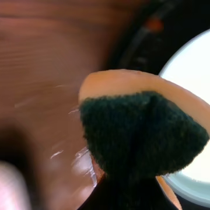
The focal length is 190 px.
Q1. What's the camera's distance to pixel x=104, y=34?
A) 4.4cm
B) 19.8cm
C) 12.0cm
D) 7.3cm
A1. B

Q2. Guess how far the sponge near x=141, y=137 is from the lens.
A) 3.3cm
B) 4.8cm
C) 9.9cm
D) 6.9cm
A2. D

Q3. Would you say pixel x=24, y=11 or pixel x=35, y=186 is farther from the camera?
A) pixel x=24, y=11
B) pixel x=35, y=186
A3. B

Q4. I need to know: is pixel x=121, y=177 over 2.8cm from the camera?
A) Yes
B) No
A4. A

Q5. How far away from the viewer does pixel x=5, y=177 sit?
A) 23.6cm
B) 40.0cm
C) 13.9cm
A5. A

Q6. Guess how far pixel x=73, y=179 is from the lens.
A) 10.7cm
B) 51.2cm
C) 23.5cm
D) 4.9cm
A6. C

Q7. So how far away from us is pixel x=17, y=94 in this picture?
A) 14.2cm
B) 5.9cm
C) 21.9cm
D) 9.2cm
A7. C

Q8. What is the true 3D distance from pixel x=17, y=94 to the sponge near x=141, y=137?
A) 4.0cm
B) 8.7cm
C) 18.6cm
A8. C

